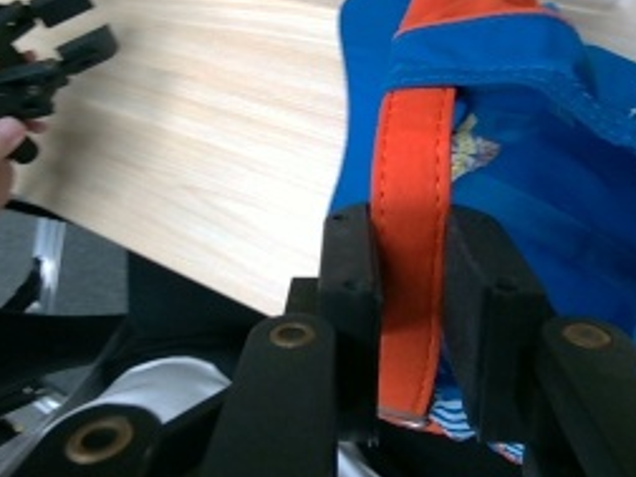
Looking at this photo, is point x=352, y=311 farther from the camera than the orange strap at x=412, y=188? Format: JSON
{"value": false}

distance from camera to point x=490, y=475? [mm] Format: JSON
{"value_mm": 419}

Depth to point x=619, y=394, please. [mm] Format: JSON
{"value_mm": 59}

